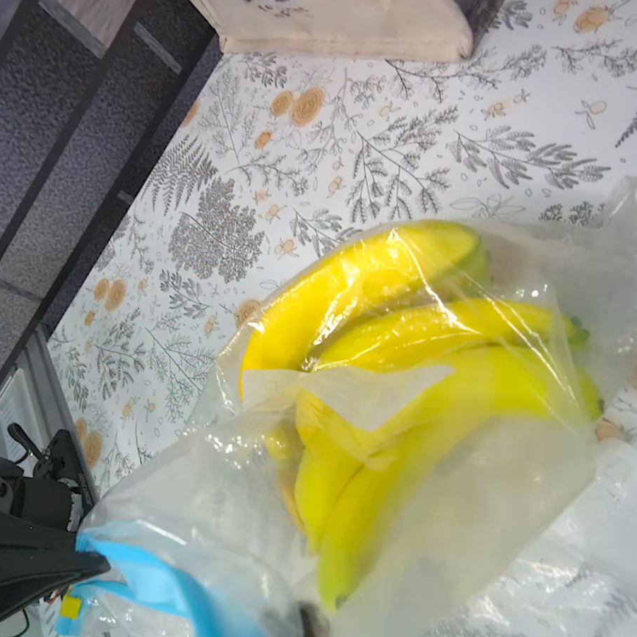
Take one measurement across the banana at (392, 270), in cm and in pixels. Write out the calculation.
Real size ≈ 13.3 cm
Endpoints: (248, 345), (472, 230)
Size in the image = √((472 − 248)² + (345 − 230)²) = 252 px
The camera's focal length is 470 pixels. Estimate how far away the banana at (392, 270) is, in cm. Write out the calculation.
Distance from the camera = focal length × real size / size in the image = 470 × 13.3 / 252 = 24.8 cm
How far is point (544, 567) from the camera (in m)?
0.241
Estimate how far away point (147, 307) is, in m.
0.534
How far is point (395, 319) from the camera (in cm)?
23.9
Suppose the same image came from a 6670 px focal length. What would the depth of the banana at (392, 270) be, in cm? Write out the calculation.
Distance from the camera = focal length × real size / size in the image = 6670 × 13.3 / 252 = 352.0 cm
